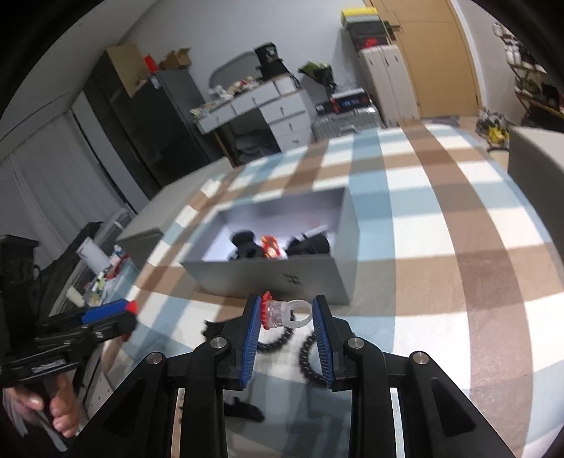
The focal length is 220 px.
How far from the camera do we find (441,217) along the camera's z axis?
20.2 cm

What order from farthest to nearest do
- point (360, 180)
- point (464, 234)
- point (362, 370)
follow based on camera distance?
point (360, 180) > point (464, 234) > point (362, 370)

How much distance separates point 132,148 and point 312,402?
114.51 inches

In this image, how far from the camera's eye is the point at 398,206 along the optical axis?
0.24m

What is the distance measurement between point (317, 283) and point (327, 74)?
1.86m

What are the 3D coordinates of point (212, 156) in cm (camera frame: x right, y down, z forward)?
(-73.9, -86.3, 190.1)

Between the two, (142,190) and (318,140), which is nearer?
(318,140)

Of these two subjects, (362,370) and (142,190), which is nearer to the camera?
(362,370)

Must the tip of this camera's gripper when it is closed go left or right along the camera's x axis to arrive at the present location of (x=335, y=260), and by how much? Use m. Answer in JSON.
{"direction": "right", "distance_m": 0.031}

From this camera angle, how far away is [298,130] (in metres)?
1.56

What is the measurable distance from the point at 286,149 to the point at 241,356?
1.83 metres

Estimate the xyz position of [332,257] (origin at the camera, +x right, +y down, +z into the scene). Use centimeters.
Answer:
(3.0, 0.8, 14.5)

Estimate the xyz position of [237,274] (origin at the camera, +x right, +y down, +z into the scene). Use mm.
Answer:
(-49, 29, 203)

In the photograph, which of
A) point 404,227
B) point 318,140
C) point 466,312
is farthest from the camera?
point 318,140

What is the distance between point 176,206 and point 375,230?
0.47 m

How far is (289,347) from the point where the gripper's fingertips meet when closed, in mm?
70

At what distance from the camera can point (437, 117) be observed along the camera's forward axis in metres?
1.46

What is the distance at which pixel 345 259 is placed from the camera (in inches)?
6.72

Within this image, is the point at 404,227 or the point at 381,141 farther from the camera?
the point at 381,141

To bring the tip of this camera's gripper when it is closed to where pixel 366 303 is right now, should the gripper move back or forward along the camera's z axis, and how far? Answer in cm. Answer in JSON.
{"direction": "forward", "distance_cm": 4.7}

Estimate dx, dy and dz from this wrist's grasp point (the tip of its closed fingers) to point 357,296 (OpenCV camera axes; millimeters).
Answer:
(62, 10, 56)

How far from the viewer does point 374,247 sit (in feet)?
0.71

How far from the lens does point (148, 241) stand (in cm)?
51.5

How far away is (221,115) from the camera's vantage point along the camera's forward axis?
1.54 metres

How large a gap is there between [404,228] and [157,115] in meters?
2.29

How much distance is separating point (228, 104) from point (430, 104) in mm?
1844

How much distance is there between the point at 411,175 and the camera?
0.914 ft
